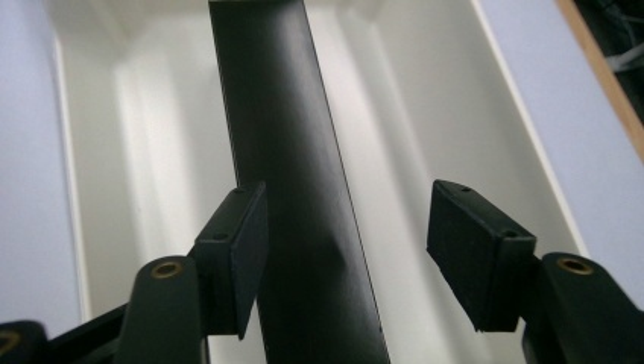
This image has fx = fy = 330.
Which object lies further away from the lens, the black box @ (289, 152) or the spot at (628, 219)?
spot at (628, 219)

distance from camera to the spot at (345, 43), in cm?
24.2

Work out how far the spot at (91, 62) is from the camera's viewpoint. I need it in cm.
18.1

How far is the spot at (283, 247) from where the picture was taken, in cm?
13.5

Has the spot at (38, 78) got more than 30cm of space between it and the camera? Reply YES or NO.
NO

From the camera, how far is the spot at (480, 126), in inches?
6.9

